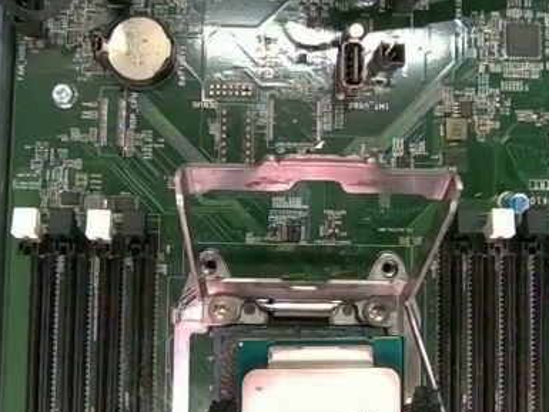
<question>Depth to pixel (x=243, y=66), please. Measure in cm.</question>
<answer>17.9 centimetres</answer>
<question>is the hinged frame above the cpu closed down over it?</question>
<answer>no, the frame is flipped open, away from the cpu.</answer>
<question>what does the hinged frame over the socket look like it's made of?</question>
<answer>it looks like it's made of shiny metal.</answer>
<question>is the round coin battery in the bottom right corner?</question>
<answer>the coin battery is actually near the top left, not the bottom right.</answer>
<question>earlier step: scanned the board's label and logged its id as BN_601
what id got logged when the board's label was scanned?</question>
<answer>the logged id was BN_601.</answer>
<question>Could you estimate how far the green motherboard at (x=504, y=144) is from the camera, in cm?</question>
<answer>17.9 centimetres</answer>
